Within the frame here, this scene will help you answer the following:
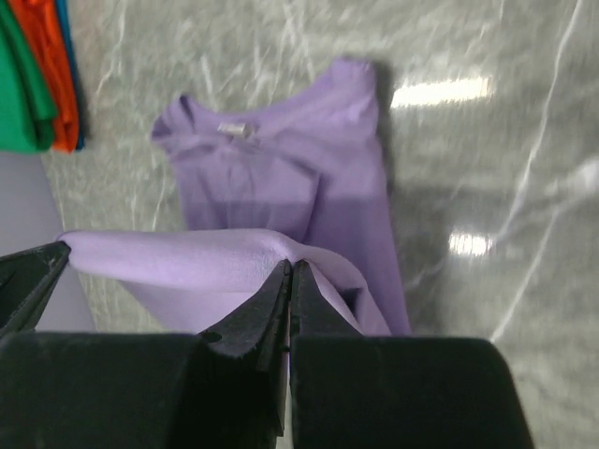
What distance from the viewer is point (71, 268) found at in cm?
70.3

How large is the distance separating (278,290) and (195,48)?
28.4cm

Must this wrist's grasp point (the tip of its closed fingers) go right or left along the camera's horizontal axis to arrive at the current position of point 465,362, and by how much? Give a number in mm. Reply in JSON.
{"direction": "right", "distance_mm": 19}

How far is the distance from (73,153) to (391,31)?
0.500 m

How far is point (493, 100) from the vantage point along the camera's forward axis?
19.4cm

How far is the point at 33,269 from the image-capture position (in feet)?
0.890

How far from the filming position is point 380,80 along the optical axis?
228 millimetres

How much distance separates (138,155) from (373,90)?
311 mm

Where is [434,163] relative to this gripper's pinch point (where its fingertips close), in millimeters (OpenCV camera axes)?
(83, -55, 74)

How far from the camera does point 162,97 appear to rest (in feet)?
1.196

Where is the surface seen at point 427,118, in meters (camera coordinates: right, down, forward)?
(0.071, -0.062, 0.218)

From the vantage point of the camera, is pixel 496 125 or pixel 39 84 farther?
pixel 39 84

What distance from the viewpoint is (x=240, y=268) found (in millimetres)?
168

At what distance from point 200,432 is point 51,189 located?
28.83 inches

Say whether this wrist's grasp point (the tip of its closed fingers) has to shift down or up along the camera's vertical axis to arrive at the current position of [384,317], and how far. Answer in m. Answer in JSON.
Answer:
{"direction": "down", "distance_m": 0.048}

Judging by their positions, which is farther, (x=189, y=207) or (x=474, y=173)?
(x=189, y=207)

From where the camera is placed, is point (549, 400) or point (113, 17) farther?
point (113, 17)

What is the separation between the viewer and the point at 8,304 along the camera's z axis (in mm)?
263

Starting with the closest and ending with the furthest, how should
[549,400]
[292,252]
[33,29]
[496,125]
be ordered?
[292,252] → [496,125] → [549,400] → [33,29]

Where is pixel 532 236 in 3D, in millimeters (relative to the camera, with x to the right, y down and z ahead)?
(125, 8, 203)

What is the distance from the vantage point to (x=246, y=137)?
29.6cm

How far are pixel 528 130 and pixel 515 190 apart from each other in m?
0.032

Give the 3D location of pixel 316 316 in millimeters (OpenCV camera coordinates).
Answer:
(2, 23, 88)

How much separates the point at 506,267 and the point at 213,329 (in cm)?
19.4

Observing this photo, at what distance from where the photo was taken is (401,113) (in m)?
0.226

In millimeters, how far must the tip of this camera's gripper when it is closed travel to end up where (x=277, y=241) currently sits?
13

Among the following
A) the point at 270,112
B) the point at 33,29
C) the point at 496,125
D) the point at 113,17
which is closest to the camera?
the point at 496,125
